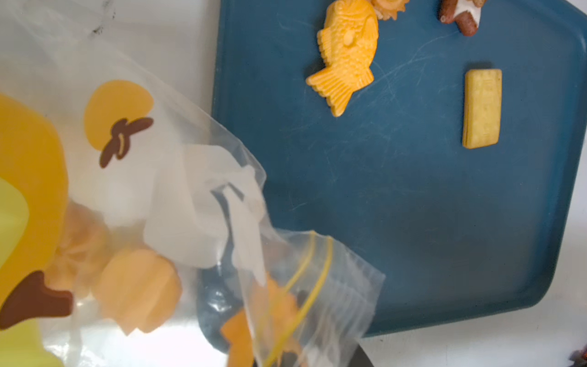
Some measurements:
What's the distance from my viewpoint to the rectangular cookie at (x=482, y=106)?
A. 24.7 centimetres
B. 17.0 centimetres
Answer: A
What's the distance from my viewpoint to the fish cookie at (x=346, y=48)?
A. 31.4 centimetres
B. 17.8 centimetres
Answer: B
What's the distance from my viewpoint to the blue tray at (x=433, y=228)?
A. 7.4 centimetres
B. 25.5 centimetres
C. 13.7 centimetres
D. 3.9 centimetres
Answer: B
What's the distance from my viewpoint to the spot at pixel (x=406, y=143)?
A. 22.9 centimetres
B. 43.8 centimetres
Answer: A
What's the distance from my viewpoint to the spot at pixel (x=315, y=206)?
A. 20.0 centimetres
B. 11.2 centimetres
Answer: A
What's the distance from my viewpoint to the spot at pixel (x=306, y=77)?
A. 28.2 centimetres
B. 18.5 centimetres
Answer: B
